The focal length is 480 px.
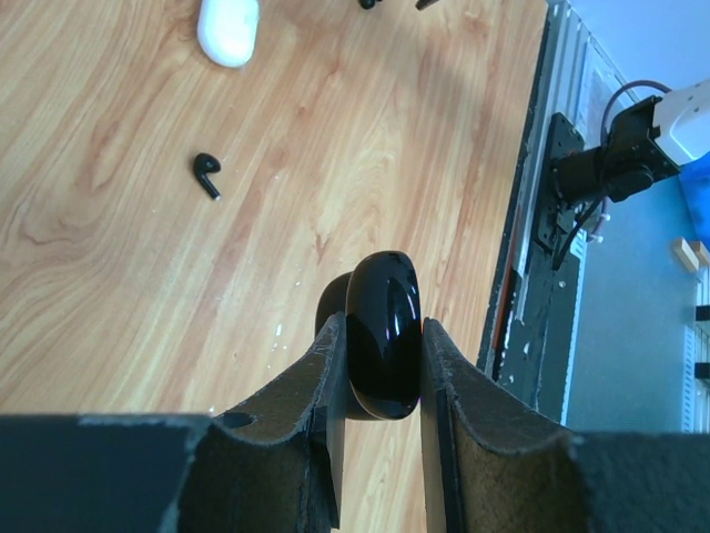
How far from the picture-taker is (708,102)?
1.395ft

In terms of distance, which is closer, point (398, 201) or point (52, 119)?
point (52, 119)

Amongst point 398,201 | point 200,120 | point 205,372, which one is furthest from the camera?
point 398,201

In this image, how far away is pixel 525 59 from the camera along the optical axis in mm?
610

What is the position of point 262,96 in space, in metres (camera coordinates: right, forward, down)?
(-0.071, 0.377, -0.131)

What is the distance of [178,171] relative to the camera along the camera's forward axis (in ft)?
1.087

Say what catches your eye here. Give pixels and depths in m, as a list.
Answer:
- glossy black pebble-shaped charging case [383,355]: 0.134 m

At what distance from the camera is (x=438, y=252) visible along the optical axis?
0.465 meters

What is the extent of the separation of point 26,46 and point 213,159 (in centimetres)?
11.7

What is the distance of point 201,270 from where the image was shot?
12.99 inches

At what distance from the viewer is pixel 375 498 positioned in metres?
0.382

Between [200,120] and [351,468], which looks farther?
[351,468]

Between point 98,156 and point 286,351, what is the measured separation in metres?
0.176

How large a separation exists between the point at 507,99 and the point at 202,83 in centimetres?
37.7

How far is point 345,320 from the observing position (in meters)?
0.141

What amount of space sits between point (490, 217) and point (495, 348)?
143 mm

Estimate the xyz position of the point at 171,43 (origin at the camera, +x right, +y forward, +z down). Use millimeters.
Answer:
(-126, 341, -154)

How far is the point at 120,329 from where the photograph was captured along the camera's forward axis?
297mm
